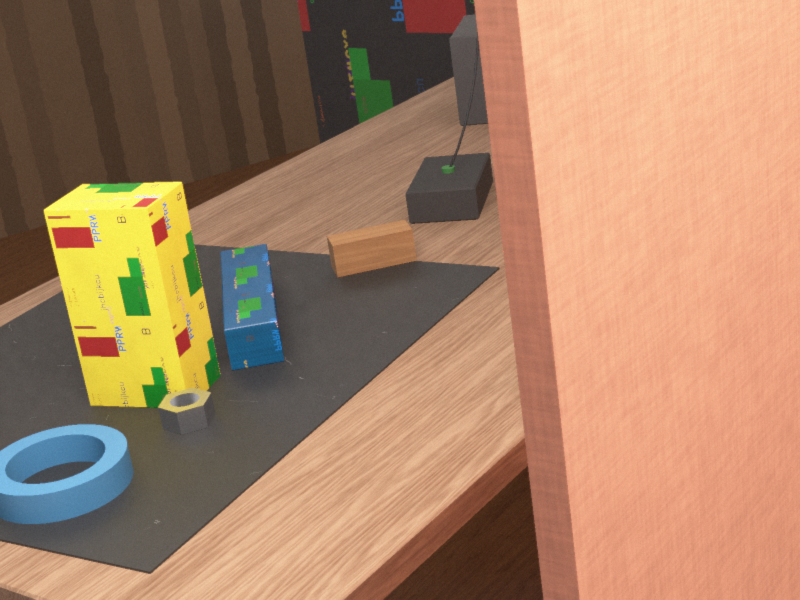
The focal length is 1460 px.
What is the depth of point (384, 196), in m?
1.669
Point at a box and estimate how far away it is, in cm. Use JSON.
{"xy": [250, 308], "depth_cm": 129.5}
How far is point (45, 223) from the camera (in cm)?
445.0
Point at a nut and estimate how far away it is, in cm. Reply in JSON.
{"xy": [186, 411], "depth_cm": 116.6}
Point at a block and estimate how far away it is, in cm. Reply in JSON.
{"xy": [371, 248], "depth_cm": 144.3}
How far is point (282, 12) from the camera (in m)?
4.670
